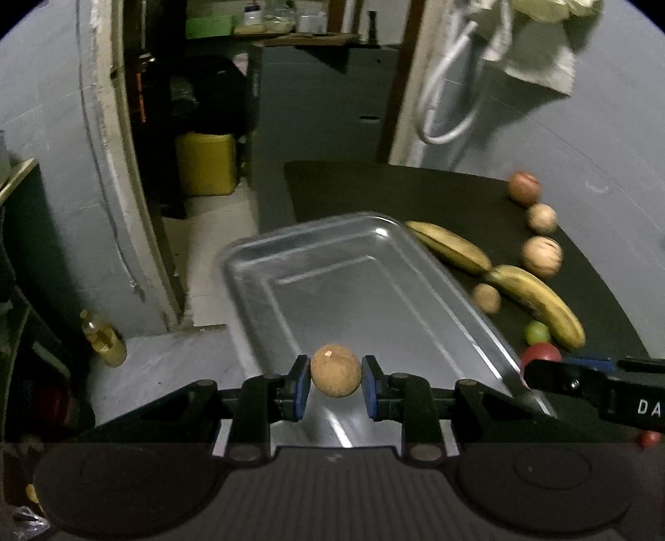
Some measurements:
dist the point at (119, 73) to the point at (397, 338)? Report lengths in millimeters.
752 millimeters
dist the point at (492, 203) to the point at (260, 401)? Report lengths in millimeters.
494 millimeters
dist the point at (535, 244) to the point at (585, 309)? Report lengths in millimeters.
128 millimeters
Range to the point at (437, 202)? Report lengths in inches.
16.4 inches
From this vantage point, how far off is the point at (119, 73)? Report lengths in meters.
0.427 meters
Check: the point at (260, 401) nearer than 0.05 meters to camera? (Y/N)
N
